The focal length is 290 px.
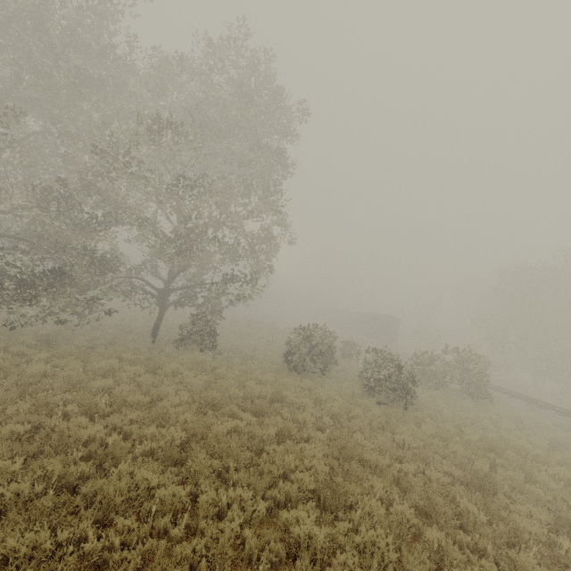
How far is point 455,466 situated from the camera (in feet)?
27.8

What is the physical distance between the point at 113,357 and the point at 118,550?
393 inches

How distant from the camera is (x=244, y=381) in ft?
43.7

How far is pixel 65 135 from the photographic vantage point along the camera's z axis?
1363 cm

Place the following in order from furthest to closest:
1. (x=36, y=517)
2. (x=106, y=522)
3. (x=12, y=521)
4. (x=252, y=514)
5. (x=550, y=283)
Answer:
(x=550, y=283), (x=252, y=514), (x=106, y=522), (x=36, y=517), (x=12, y=521)

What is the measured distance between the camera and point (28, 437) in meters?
6.48

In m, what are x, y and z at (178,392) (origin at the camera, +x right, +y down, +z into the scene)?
(-3.68, 3.68, 9.87)

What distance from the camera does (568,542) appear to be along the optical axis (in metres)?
6.01

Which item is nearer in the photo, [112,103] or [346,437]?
[346,437]

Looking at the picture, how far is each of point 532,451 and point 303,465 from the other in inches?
397

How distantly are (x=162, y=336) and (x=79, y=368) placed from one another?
8.27 metres

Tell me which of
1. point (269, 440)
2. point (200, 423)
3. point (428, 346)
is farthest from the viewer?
point (428, 346)

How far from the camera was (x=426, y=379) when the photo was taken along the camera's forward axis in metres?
19.6

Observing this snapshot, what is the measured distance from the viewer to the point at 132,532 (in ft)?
15.0

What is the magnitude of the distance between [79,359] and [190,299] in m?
9.67

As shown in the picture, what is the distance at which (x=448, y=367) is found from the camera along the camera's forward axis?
19.6 metres

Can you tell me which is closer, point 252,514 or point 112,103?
point 252,514

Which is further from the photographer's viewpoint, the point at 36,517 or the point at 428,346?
the point at 428,346

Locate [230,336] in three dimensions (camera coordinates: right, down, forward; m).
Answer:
(-5.01, 4.69, 26.08)

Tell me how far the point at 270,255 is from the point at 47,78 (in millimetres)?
14015

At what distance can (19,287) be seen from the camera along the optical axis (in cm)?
1148

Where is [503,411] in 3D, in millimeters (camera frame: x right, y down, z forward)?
(11861, 6864, 15523)
